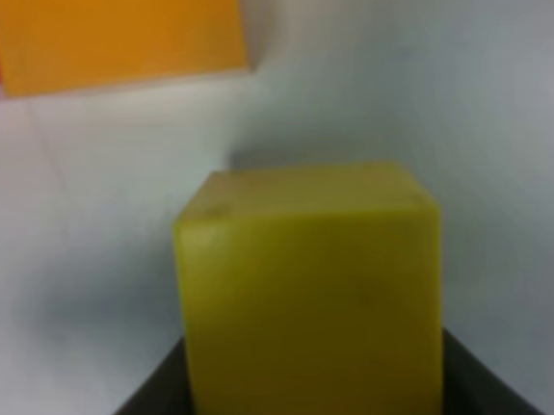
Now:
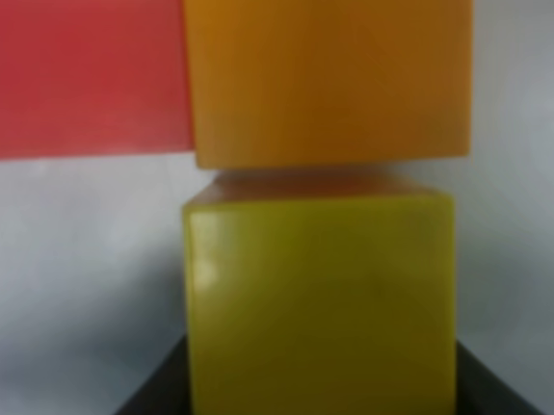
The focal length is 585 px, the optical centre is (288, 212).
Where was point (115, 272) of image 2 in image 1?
[10, 216]
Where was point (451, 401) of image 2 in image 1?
on the gripper
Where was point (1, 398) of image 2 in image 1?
out of view
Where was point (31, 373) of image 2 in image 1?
out of view
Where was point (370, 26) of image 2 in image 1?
out of view
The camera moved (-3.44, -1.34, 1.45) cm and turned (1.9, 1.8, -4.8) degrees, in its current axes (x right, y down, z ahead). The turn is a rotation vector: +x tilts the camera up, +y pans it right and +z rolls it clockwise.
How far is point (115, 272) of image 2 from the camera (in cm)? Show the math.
Same point in image 1: (10, 216)
Lens distortion: small
With the camera's turn undone = (10, 216) rotated by (-1.9, -1.8, 4.8) degrees = (-13, 211)
Disparity in x = -13 - 115 = -128 px
Pixels from centre = -13 - 288 = -301 px
Depth = (focal length × move right - pixels from centre × move ahead) / disparity = (585 × (-3.44) - (-301) × 1.45) / (-128) = (-2012.4 - (-436.45)) / (-128) = -1575.95 / (-128) = 12.3 cm
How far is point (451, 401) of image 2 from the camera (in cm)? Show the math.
Same point in image 1: it moves with the camera, so can't triangulate
Estimated depth ≈ 8.9 cm
